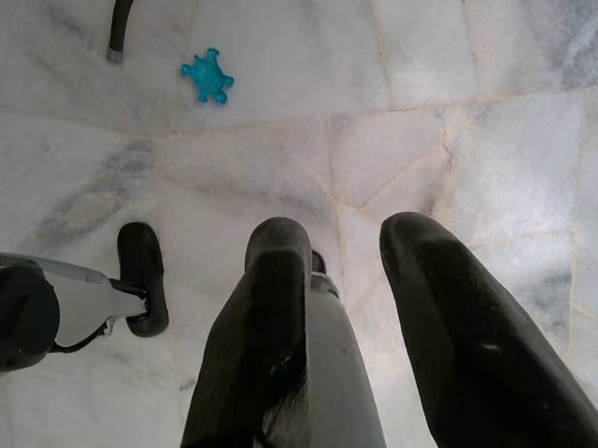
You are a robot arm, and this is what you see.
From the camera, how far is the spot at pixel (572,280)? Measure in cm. About 61.0 cm from the camera.
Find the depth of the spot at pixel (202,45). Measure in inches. Approximately 24.1 in.
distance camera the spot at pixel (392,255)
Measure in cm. 8.9 cm from the camera.
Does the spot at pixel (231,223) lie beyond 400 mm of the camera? yes
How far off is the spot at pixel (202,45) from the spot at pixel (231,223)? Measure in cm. Estimated: 29.6 cm.
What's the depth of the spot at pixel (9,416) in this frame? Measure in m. The camera is 0.659 m from the spot at pixel (9,416).
